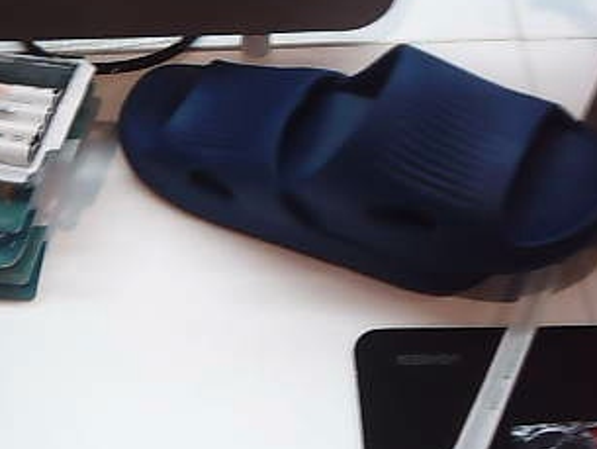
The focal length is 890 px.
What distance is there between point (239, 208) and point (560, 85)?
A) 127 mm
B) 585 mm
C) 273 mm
C) 273 mm
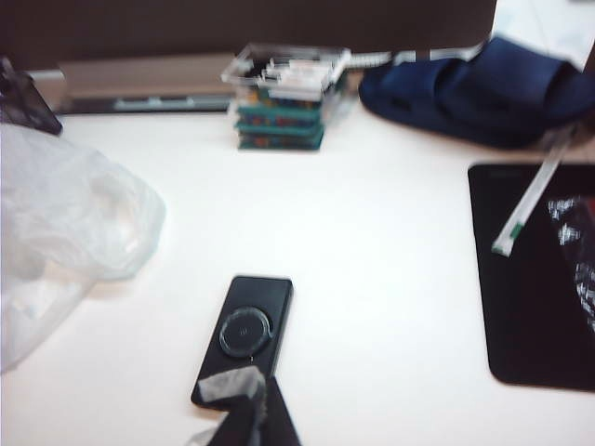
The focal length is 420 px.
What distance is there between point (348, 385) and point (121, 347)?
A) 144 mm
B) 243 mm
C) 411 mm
B) 243 mm
